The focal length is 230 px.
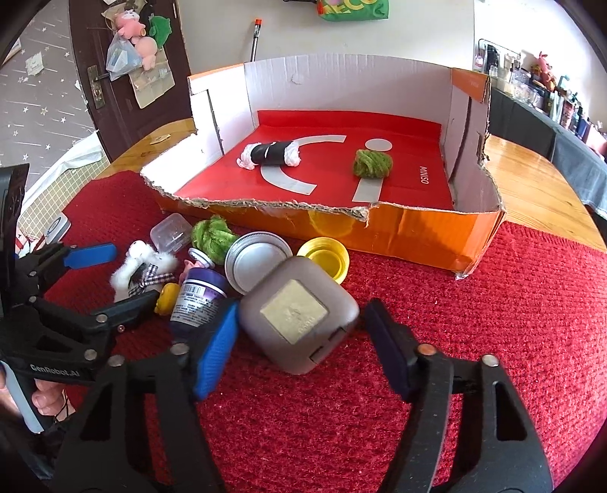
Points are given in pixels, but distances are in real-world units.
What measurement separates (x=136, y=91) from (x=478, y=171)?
1.530m

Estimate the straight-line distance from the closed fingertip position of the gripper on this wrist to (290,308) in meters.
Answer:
0.031

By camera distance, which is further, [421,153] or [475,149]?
[421,153]

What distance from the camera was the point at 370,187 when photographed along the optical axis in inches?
7.51

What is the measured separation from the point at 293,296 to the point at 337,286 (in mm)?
20

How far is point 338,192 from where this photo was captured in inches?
7.53

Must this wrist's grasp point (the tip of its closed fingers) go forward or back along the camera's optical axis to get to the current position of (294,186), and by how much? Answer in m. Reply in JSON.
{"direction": "forward", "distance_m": 0.072}

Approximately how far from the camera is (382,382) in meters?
0.095

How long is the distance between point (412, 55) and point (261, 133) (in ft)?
3.670

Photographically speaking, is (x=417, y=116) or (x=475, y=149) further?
(x=417, y=116)

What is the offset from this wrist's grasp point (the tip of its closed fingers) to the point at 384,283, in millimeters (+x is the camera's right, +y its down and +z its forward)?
(48, -12, 4)

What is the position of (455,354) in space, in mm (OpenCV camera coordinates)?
(83, 61, 96)

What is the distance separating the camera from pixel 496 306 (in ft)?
0.350

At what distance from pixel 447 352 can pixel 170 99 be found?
1728mm

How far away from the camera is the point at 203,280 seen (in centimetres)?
11.6

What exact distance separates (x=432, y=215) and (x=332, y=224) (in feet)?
0.178

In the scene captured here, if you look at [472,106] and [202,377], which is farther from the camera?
[472,106]

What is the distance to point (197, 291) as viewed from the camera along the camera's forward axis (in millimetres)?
112

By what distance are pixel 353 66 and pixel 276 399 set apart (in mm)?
328

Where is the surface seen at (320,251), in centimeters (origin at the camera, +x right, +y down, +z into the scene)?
(1.1, 0.6, 14.0)

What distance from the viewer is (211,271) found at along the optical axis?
121 mm

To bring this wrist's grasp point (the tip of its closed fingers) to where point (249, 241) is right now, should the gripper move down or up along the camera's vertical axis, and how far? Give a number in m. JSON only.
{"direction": "up", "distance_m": 0.037}

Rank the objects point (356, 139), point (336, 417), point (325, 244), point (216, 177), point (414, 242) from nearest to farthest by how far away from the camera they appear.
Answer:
point (336, 417)
point (414, 242)
point (325, 244)
point (216, 177)
point (356, 139)

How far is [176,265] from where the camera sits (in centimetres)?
15.4

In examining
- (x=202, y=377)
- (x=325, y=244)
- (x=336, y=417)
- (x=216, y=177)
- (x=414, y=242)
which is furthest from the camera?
(x=216, y=177)

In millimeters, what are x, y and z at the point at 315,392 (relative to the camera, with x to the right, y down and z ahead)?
(7, 72, 96)

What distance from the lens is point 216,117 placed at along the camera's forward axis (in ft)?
0.814
